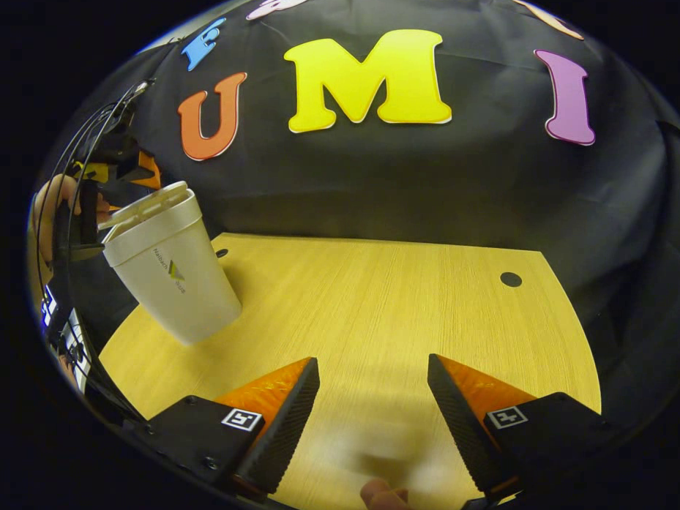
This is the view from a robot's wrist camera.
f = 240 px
1. What depth does the camera see pixel (x=198, y=290) at?
roughly 0.383 metres
2. What's the camera depth reading for pixel (x=506, y=213)?
roughly 0.450 metres
3. What's the range from the camera to pixel (x=208, y=181)?
roughly 0.650 metres
4. Pixel (x=274, y=415) vs pixel (x=474, y=352): is the first one nearer the camera?
yes
5. Say which is more distant from the camera: pixel (x=482, y=177) or pixel (x=288, y=388).
pixel (x=482, y=177)
6. How far is pixel (x=208, y=181) located from pixel (x=288, y=388)?
roughly 0.770 metres
